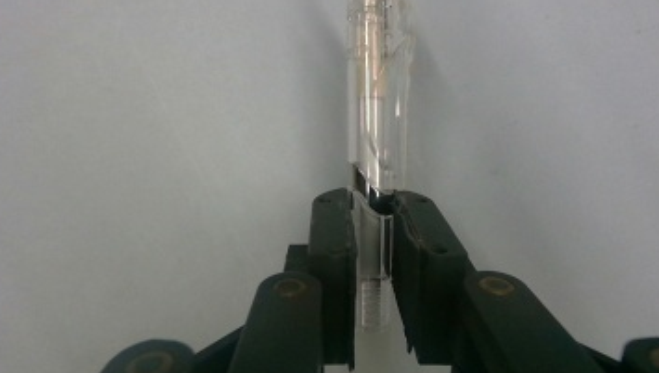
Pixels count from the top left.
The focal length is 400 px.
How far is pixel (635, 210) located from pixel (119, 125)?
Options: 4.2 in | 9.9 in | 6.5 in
6.5 in
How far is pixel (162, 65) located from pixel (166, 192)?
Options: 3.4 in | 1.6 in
1.6 in
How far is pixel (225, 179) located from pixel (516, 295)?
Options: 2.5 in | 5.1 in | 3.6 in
3.6 in
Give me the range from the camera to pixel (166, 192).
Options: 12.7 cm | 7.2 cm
12.7 cm
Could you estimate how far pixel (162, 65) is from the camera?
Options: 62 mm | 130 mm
130 mm
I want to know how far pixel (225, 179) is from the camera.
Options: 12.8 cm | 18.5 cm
12.8 cm
